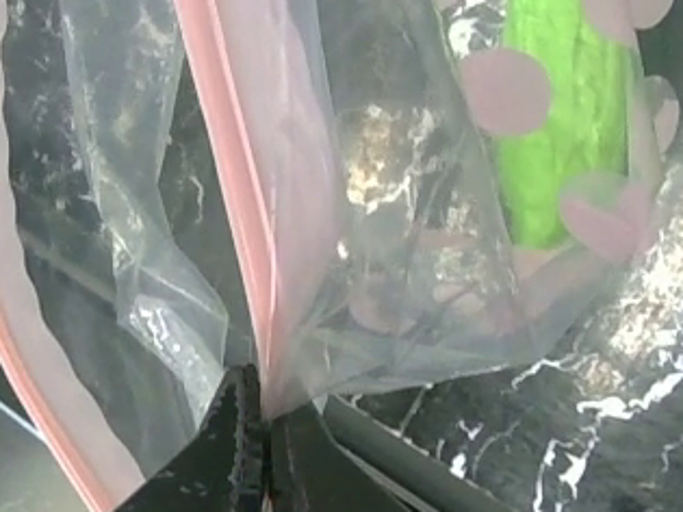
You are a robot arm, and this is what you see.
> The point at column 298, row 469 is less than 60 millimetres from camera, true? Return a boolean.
false
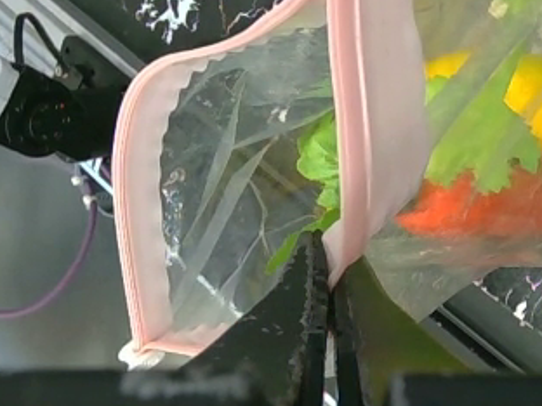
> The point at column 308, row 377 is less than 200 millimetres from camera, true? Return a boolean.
true
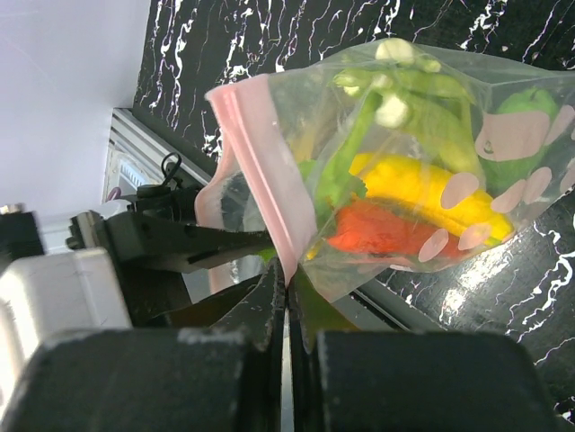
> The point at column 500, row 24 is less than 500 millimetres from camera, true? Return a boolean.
true
